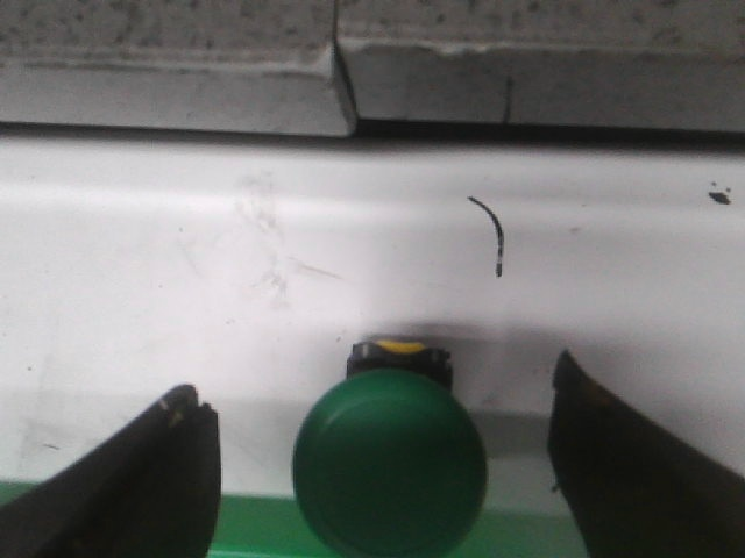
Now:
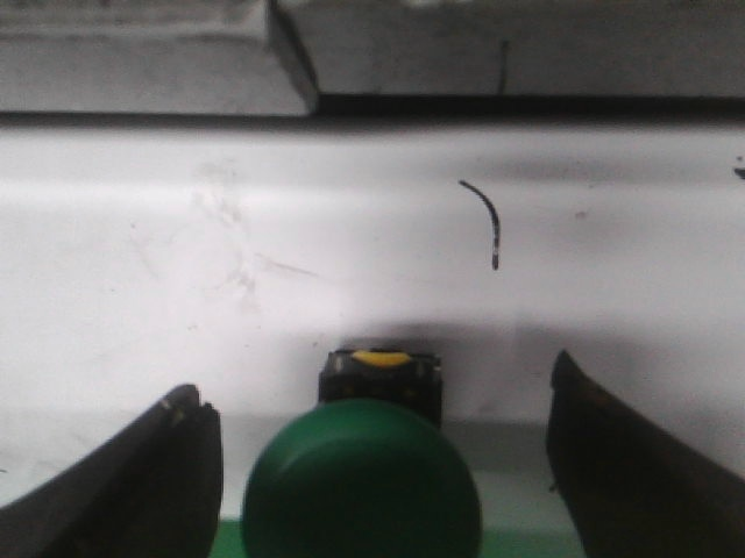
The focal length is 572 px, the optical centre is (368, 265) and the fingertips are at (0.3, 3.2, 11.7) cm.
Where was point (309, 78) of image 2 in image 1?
[352, 106]
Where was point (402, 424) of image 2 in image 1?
[422, 390]
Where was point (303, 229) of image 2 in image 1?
[331, 236]
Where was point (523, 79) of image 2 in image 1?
[524, 111]
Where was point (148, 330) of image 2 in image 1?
[191, 323]
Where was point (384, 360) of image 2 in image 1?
[404, 348]
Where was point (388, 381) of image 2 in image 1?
[407, 365]
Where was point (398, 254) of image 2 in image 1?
[413, 260]
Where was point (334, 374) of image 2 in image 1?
[361, 359]
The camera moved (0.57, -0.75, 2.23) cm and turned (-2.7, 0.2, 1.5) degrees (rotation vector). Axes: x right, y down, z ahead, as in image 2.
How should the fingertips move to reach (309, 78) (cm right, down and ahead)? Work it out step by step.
Match in image 1: (352, 106)
Lens distortion: small
Corrected for the turn = (352, 106) rotated by (2.7, -0.2, -1.5) degrees = (345, 77)
Parallax in x = 345 − 309 = 36 px
Pixels from centre = 345 − 368 = -23 px
Depth = (focal length × move right − pixels from centre × move ahead) ÷ parallax = (572 × 0.57 − (-23) × 2.23) ÷ 36 = (326.04 − (-51.29)) ÷ 36 = 377.33 ÷ 36 = 10.5 cm
Right of the camera = (x − centre x) × depth ÷ focal length = (309 − 368) × 10.5 ÷ 572 = -1.1 cm
Down from the camera = (y − centre y) × depth ÷ focal length = (78 − 265) × 10.5 ÷ 572 = -3.4 cm
From the fingertips = (right, down, depth) − fingertips = (-1.1, -3.4, 10.5) − (0.3, 3.2, 11.7) = (-1.4, -6.6, -1.2) cm
Is that point where the fingertips would close? no
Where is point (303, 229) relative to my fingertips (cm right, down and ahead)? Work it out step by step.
Match in image 1: (331, 236)
Lens distortion: small
Corrected for the turn = (331, 236) rotated by (2.7, -0.2, -1.5) degrees = (328, 210)
Parallax in x = 328 − 303 = 25 px
Pixels from centre = 328 − 368 = -40 px
Depth = (focal length × move right − pixels from centre × move ahead) ÷ parallax = (572 × 0.57 − (-40) × 2.23) ÷ 25 = (326.04 − (-89.2)) ÷ 25 = 415.24 ÷ 25 = 16.6 cm
Right of the camera = (x − centre x) × depth ÷ focal length = (303 − 368) × 16.6 ÷ 572 = -1.9 cm
Down from the camera = (y − centre y) × depth ÷ focal length = (229 − 265) × 16.6 ÷ 572 = -1.0 cm
From the fingertips = (right, down, depth) − fingertips = (-1.9, -1.0, 16.6) − (0.3, 3.2, 11.7) = (-2.2, -4.2, 4.9) cm
Is that point where the fingertips would close? no
